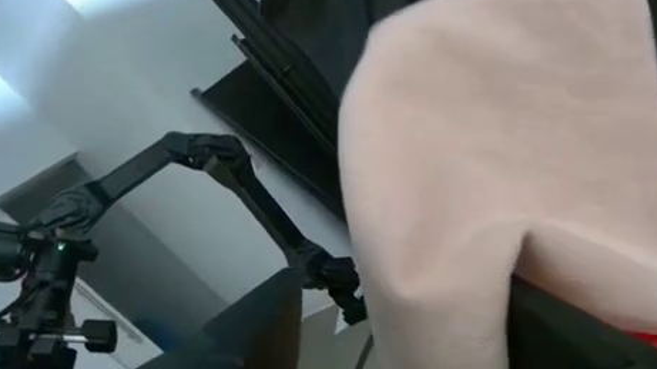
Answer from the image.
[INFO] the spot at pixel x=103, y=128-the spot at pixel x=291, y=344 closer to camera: the spot at pixel x=291, y=344
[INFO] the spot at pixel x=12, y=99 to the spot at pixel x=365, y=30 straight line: 413 centimeters
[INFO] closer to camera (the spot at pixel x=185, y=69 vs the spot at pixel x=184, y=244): the spot at pixel x=185, y=69
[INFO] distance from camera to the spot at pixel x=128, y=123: 334 centimeters
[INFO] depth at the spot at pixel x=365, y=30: 17 centimeters
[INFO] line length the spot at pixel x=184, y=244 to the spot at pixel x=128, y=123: 106 centimeters
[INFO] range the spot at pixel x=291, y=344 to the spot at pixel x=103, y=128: 377 centimeters
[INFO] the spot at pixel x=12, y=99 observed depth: 351 centimeters
